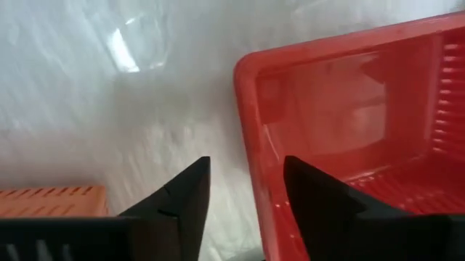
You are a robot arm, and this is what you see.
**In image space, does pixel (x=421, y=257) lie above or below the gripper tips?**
below

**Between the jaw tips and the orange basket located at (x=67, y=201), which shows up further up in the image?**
the jaw tips

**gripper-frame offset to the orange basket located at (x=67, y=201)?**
left: 10.7 cm / down: 3.2 cm / forward: 1.9 cm

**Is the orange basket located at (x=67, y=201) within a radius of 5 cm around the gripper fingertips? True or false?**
false

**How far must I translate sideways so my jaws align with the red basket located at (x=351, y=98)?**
right: 7.6 cm

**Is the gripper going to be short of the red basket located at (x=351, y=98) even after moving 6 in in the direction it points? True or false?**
false

